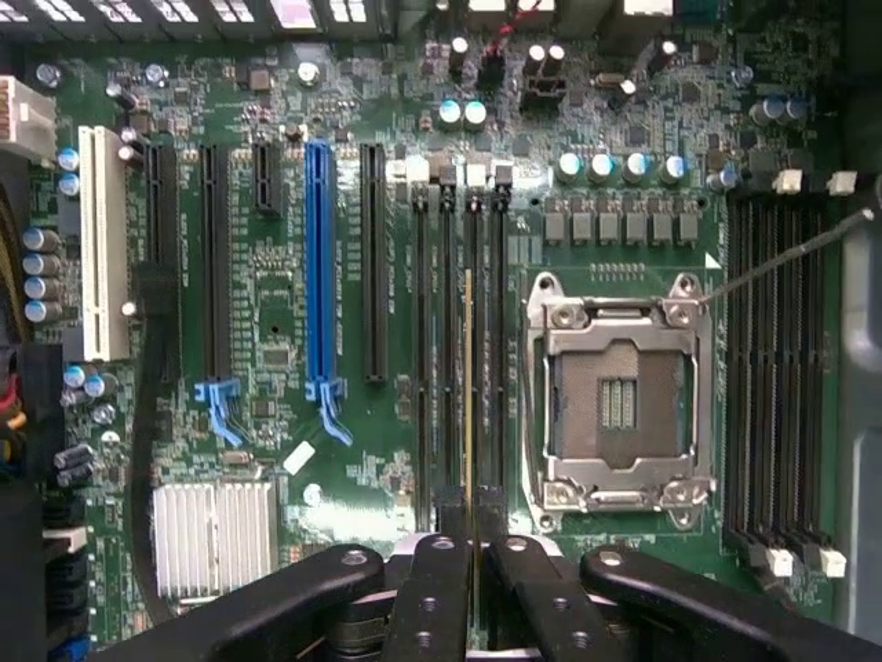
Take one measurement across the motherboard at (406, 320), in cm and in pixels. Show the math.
Physical size ≈ 32.2 cm
Edge pixels: (36, 335), (838, 304)
Apparent size = sqrt((838 - 36)^2 + (335 - 304)^2) = 803 px
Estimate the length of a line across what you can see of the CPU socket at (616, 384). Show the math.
Physical size ≈ 8.4 cm
Edge pixels: (616, 299), (618, 511)
Apparent size = sqrt((618 - 616)^2 + (511 - 299)^2) = 212 px
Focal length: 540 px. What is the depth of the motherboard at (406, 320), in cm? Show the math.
Distance = focal length * physical size / apparent size = 540 * 32.2 / 803 = 21.7 cm
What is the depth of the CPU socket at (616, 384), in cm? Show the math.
Distance = focal length * physical size / apparent size = 540 * 8.4 / 212 = 21.4 cm
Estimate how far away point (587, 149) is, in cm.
21.4
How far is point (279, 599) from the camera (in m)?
0.087
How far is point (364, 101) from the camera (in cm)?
21.2
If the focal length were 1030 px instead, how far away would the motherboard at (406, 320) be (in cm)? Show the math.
Distance = focal length * physical size / apparent size = 1030 * 32.2 / 803 = 41.3 cm
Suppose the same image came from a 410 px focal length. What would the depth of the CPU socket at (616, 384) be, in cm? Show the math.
Distance = focal length * physical size / apparent size = 410 * 8.4 / 212 = 16.2 cm
